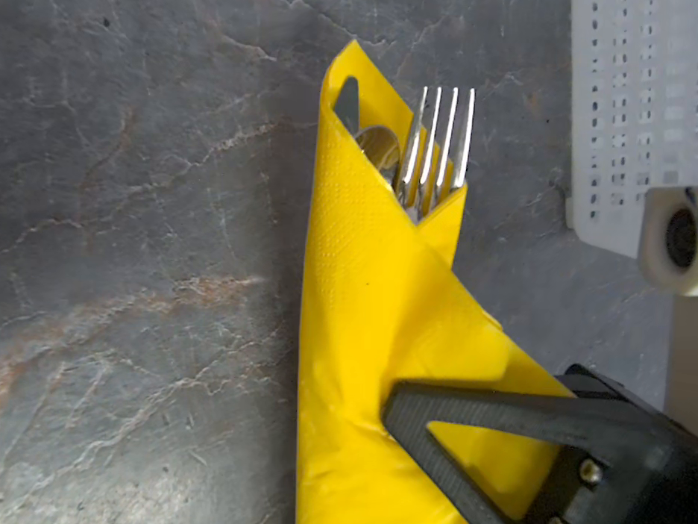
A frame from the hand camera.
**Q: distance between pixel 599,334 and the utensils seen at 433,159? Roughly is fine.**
About 29 centimeters.

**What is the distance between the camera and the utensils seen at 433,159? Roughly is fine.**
About 20 centimeters.

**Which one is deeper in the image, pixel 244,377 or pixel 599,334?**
Pixel 599,334.

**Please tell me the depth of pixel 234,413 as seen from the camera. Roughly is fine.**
About 19 centimeters.

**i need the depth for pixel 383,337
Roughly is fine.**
About 18 centimeters.

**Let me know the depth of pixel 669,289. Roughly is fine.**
About 19 centimeters.

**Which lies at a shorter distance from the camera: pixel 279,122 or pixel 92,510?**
Pixel 92,510.

